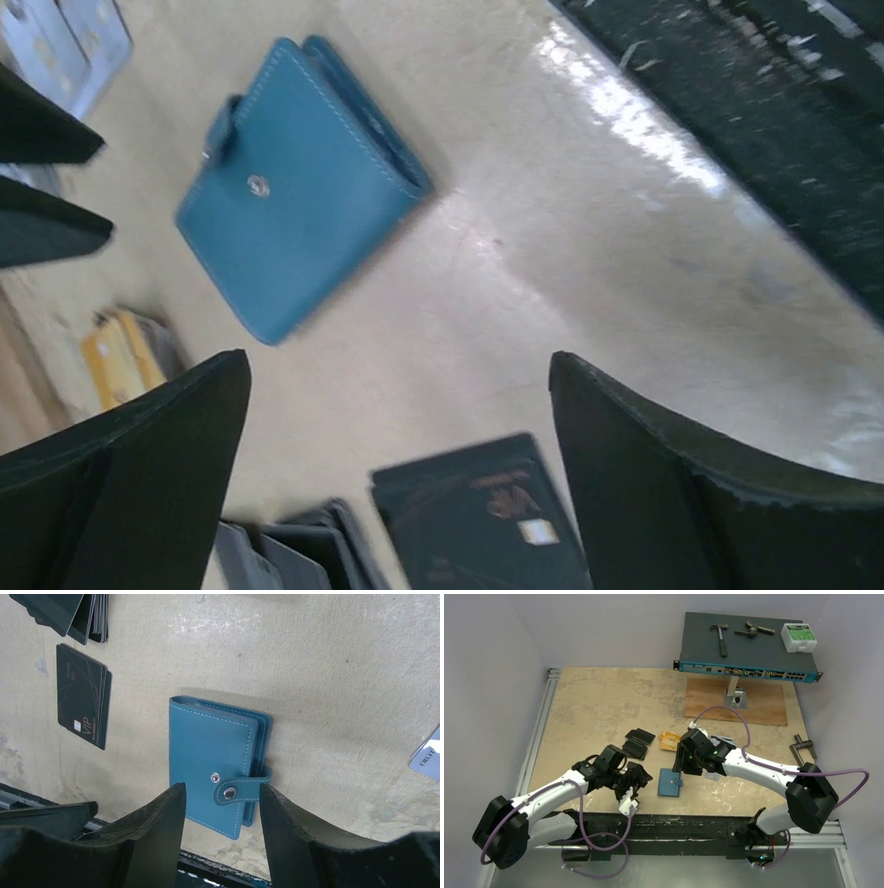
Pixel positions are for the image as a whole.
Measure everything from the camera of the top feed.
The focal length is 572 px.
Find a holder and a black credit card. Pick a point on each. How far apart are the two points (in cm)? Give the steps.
Holder: pixel (302, 185), depth ≈ 20.9 cm
Black credit card: pixel (480, 517), depth ≈ 21.6 cm
Offset in the image plane ≈ 14.1 cm
Depth offset = 21.6 − 20.9 = 0.7 cm
Total distance = √(offset in the image plane² + depth offset²) = √(14.1² + 0.7²) = 14.1 cm
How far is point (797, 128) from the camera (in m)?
0.144
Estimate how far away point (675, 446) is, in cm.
8.6
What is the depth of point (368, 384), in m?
0.237
